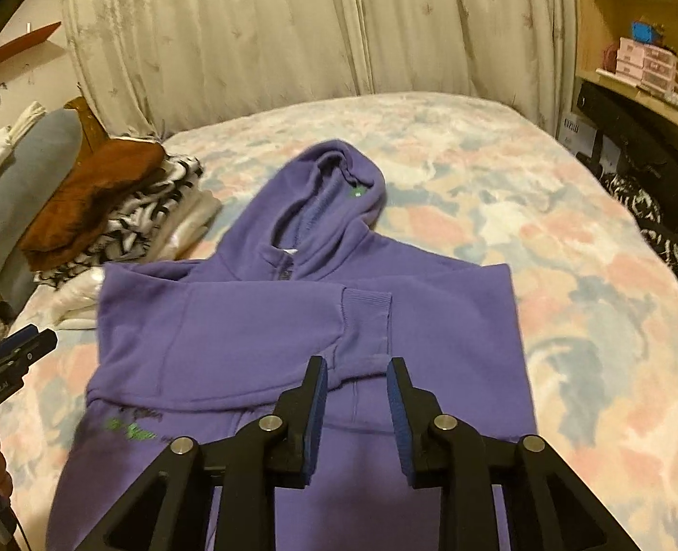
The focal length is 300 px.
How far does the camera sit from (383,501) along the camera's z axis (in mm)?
190

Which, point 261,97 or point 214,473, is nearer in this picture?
point 214,473

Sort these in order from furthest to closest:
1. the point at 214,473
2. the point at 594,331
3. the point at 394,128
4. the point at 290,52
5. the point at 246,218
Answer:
the point at 290,52
the point at 394,128
the point at 246,218
the point at 594,331
the point at 214,473

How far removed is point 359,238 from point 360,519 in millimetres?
332

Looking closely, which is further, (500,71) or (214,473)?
(500,71)

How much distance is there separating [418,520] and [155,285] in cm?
41.3

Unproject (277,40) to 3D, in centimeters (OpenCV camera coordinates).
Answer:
(-29.3, -111.5, 106.7)

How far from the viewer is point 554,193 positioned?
1.585ft

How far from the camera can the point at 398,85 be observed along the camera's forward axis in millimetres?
1209

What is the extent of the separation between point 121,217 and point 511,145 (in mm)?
879

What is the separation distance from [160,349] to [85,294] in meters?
0.18

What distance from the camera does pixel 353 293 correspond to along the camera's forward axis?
337 mm

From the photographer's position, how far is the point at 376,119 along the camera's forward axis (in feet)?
2.69

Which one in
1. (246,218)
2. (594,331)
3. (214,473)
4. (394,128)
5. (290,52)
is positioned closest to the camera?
(214,473)

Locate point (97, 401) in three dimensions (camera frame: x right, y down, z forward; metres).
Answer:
(-0.302, 0.153, 0.257)

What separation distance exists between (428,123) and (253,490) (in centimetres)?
93.2

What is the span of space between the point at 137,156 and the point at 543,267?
0.65 m

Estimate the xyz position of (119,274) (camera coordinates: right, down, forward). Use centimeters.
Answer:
(-30.1, -0.4, 33.1)

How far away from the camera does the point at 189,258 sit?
0.46m

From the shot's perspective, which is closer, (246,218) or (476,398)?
(476,398)

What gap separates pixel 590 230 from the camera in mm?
395

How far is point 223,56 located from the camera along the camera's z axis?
1.12 meters

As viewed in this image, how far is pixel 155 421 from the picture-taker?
24.8 centimetres
